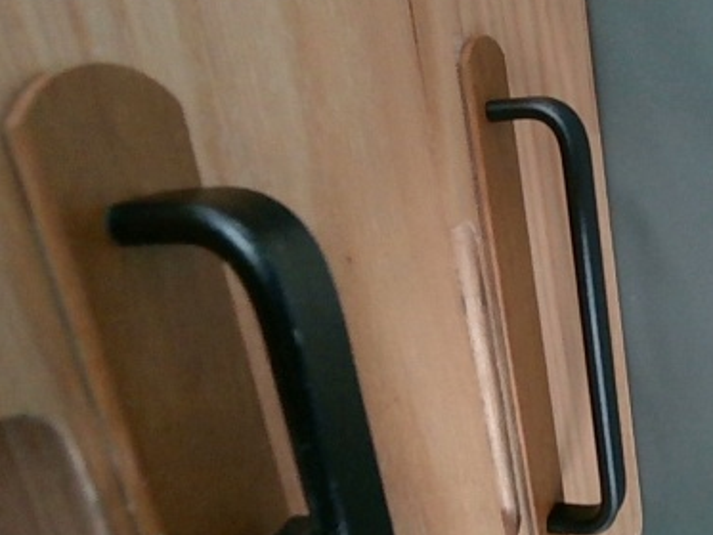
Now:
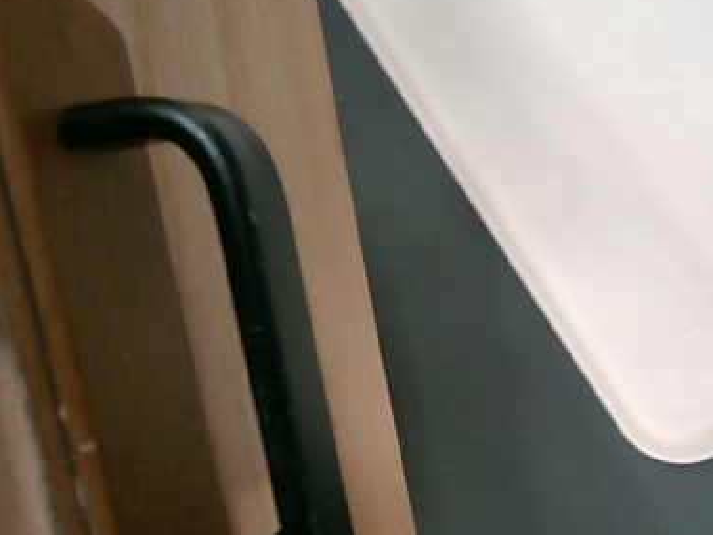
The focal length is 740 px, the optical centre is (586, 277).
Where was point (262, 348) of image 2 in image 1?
moved
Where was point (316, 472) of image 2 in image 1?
moved
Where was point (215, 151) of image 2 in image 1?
moved
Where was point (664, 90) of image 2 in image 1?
out of view
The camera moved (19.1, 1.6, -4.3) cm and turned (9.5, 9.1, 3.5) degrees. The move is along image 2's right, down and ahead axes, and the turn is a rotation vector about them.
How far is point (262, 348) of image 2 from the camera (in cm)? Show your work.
Same point in image 1: it moved, so can't triangulate
Depth ≈ 12.3 cm
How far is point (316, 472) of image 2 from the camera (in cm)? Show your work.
Same point in image 1: it moved, so can't triangulate
Depth ≈ 12.6 cm
